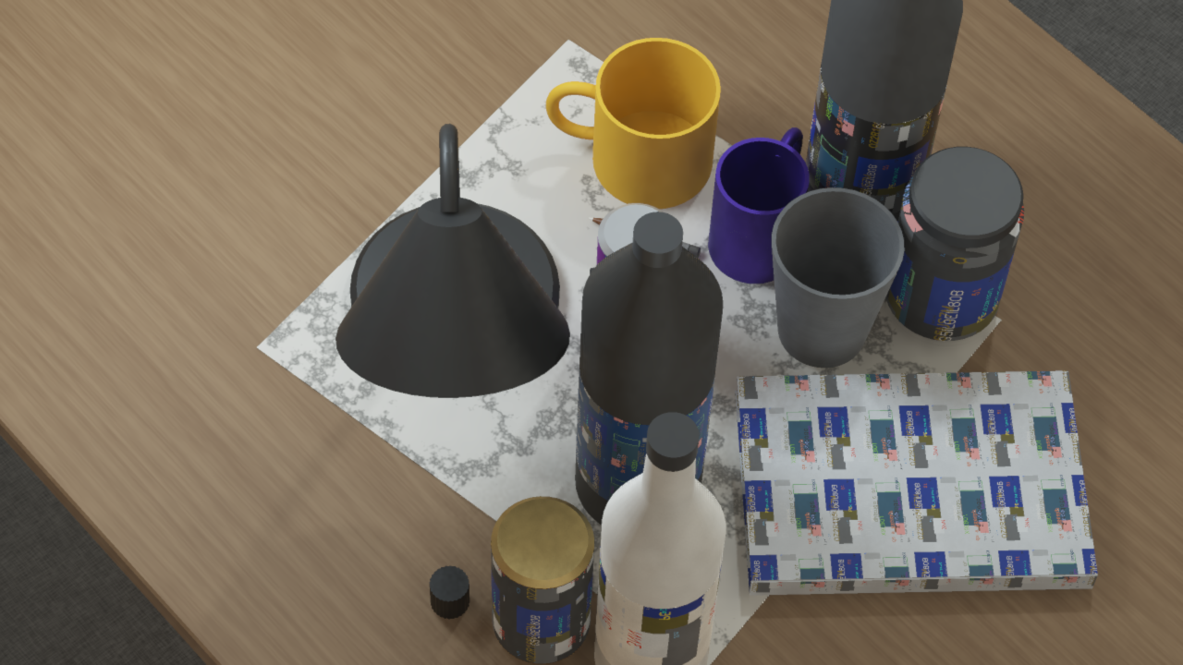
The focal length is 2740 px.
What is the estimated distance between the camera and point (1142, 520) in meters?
1.898

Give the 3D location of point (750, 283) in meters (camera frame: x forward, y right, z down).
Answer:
(1.989, 0.116, -0.036)

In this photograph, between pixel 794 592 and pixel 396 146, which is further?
pixel 396 146

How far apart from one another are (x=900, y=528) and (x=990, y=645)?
0.098 meters

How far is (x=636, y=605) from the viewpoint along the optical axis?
5.547 feet

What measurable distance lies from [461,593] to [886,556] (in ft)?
0.946

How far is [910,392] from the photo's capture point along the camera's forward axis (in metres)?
1.922

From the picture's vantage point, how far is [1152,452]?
6.322ft

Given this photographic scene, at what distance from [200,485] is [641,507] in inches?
15.72

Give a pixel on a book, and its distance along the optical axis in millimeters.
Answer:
(912, 483), 1884 millimeters

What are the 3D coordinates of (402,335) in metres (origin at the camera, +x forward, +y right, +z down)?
(1.695, -0.117, 0.002)

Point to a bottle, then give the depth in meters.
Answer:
(660, 557), 1.645 meters

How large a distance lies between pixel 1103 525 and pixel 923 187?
0.871 feet

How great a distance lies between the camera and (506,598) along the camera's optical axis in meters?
1.762

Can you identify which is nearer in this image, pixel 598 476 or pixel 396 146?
pixel 598 476

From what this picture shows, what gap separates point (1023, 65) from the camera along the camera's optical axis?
2.102 metres

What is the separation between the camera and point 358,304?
5.698 ft

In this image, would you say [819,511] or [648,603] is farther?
[819,511]

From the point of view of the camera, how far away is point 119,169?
6.664 feet
